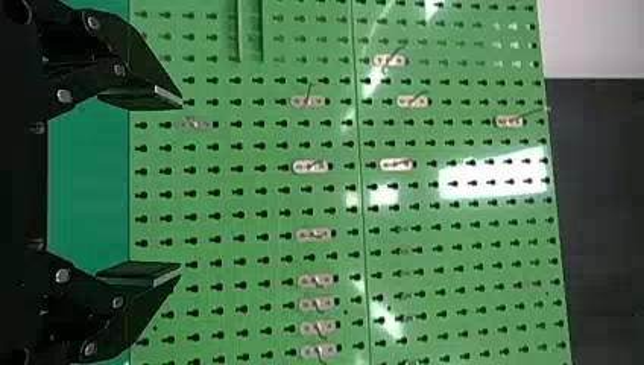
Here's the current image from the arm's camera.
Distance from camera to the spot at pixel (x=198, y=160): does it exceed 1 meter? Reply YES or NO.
NO.
